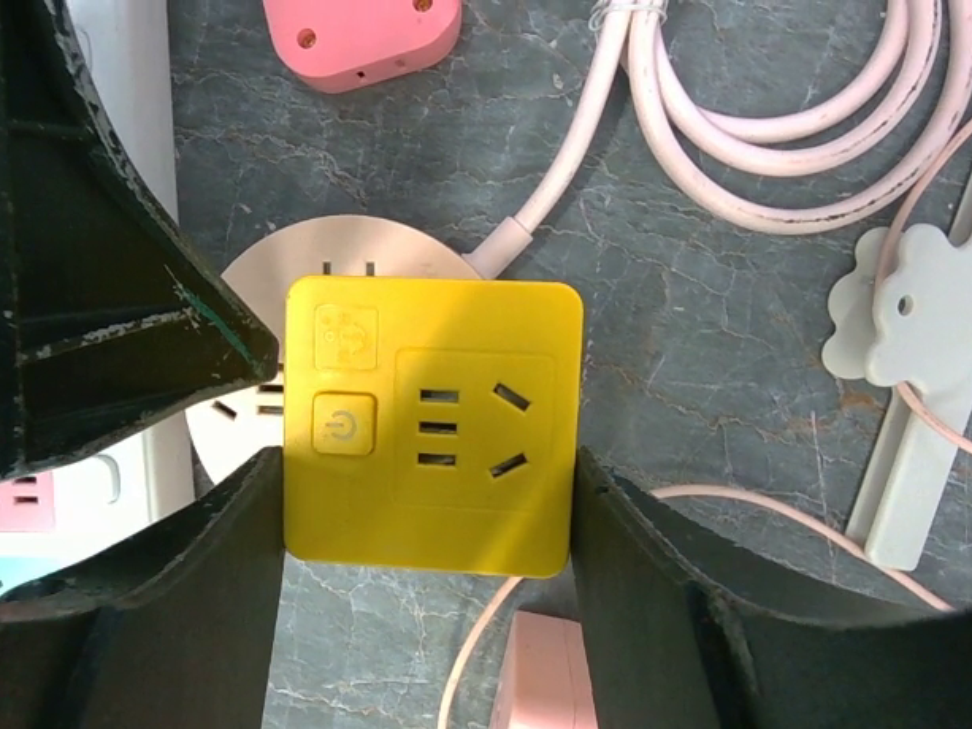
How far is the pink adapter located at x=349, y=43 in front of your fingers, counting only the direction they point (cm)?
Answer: 12.3 centimeters.
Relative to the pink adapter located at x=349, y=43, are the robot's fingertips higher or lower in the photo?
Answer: Lower.
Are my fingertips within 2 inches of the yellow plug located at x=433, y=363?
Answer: Yes.
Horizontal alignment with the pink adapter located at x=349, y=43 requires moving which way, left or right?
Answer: Left.
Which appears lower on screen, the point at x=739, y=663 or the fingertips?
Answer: The point at x=739, y=663.
